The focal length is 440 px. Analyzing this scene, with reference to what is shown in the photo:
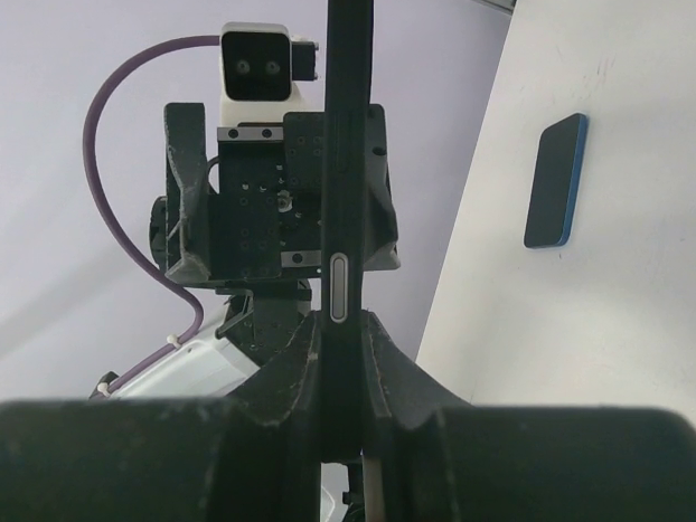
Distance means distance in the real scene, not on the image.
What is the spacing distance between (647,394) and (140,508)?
0.389 m

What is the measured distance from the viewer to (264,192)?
0.853 feet

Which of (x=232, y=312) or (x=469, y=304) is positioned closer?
(x=232, y=312)

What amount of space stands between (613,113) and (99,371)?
842 mm

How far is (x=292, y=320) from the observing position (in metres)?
0.348

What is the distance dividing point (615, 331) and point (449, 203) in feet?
1.584

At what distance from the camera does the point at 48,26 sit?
652mm

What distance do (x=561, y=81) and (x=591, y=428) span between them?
0.595 m

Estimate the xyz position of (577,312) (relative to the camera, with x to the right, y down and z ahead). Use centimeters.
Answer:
(22.0, 4.9, 41.3)

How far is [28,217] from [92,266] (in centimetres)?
12.0

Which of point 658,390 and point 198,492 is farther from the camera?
point 658,390

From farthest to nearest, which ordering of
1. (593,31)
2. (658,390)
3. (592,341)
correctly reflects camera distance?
(593,31)
(592,341)
(658,390)

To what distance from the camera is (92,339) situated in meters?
0.744

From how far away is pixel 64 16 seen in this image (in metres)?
0.654

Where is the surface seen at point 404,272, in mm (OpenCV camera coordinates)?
(107, 21, 826)

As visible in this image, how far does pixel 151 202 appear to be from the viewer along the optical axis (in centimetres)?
71.7

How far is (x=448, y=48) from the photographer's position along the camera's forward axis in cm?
76.8

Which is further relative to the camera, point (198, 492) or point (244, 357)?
point (244, 357)

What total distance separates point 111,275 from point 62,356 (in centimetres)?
16.7

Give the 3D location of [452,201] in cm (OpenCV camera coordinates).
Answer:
(19.5, -11.1, 81.7)

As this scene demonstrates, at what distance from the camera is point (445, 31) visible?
2.502 feet

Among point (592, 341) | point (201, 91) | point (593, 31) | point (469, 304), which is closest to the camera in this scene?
point (592, 341)

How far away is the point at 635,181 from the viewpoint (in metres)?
0.382
